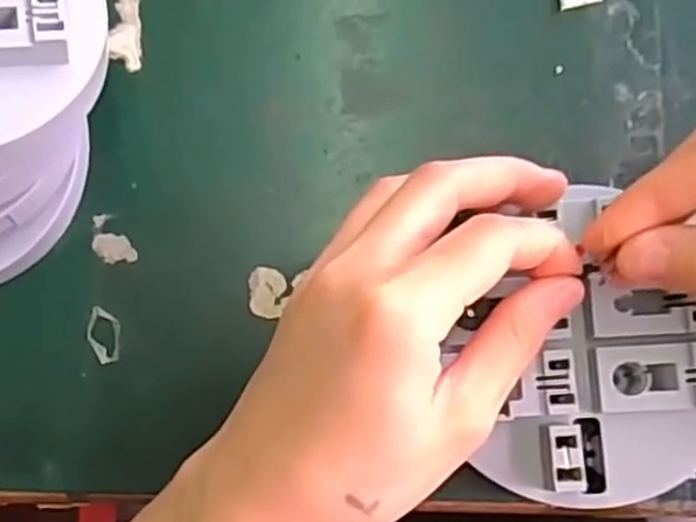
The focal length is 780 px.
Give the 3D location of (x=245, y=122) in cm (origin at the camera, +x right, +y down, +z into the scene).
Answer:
(-3.9, -5.1, 29.4)

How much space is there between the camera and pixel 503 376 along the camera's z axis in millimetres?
233

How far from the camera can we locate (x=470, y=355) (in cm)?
23.2

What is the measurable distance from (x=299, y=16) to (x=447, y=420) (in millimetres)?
162

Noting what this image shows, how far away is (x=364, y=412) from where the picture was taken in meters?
0.208

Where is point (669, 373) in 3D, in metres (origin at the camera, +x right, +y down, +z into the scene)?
(0.099, 0.037, 0.267)

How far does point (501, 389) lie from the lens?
23.2 centimetres

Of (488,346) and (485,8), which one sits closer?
(488,346)

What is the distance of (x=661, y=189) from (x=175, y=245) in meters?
0.154

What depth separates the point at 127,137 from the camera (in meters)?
0.288

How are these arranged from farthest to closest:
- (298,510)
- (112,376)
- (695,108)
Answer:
(695,108)
(112,376)
(298,510)

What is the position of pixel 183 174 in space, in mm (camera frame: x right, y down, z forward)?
(-61, -32, 287)

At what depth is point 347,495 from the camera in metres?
0.213

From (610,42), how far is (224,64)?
0.446 ft

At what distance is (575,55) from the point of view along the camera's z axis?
0.994ft

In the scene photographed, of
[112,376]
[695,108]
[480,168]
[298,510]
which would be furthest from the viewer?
[695,108]

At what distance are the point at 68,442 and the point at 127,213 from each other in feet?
0.285

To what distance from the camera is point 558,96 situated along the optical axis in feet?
0.988

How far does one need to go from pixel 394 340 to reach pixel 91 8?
135 millimetres

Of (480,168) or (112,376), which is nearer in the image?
(480,168)

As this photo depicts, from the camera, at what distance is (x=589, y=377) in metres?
0.267

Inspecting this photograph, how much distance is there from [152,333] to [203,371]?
0.078 feet
